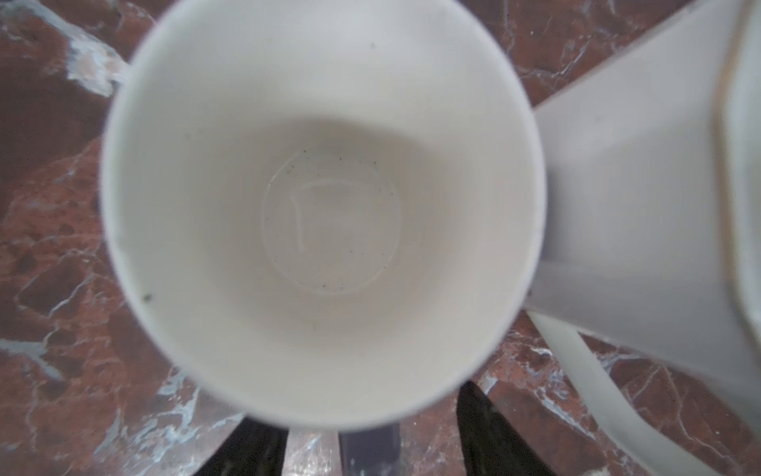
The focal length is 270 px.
Q: For alignment with the mug at (325, 197), what lateral step should the arm take?
A: Left 2.0 centimeters.
Q: Robot, how far forward along the tool axis is the mug at (325, 197) from your fingertips?
A) 6.2 centimeters
B) 11.5 centimeters
C) 1.8 centimeters
D) 3.3 centimeters
A: A)
Q: In the picture from the camera on the wrist, what's the up/down difference between the mug at (325, 197) and the gripper's direction line?
A) down 4.7 centimeters
B) up 4.7 centimeters
A: B)
